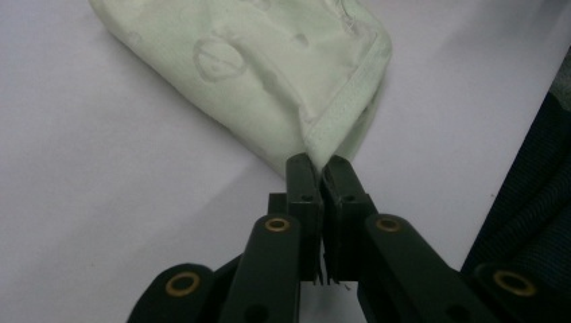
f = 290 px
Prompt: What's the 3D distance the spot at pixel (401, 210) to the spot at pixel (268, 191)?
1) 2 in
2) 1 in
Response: 1

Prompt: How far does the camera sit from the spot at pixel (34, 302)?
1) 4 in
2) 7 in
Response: 1

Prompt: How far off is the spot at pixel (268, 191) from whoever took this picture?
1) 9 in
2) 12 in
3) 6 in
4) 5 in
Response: 4

